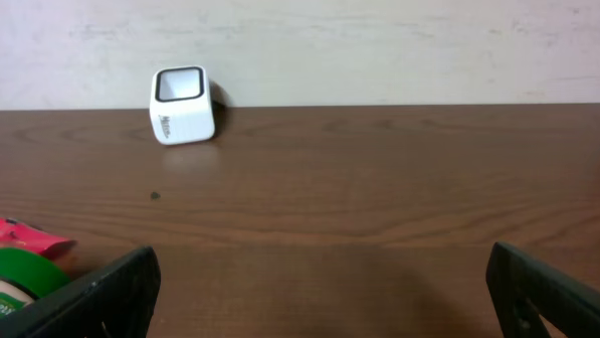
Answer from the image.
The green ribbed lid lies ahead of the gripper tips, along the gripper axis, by 4.0 inches.
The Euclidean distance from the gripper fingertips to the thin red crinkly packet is 14.5 inches.
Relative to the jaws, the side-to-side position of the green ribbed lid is 8.2 inches to the left.
